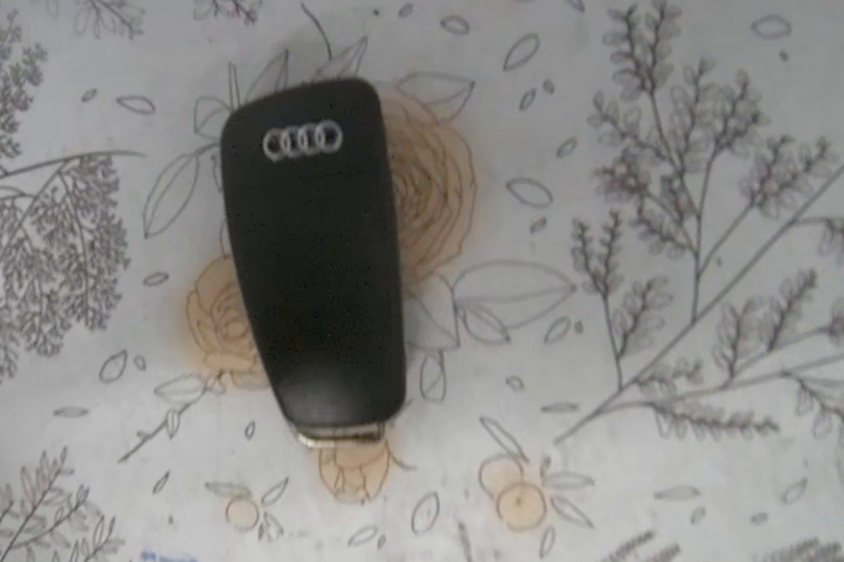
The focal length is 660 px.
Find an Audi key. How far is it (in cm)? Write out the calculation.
Pixel: (310, 259)
Edge pixels: (235, 276), (401, 252)
Size in pixels = √((401 − 235)² + (276 − 252)²) = 168 px
Real size ≈ 3.3 cm
Depth = focal length × real size ÷ size in pixels = 660 × 3.3 ÷ 168 = 13.0 cm
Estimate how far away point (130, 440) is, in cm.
15.6
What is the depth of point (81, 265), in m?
0.154
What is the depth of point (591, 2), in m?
0.138
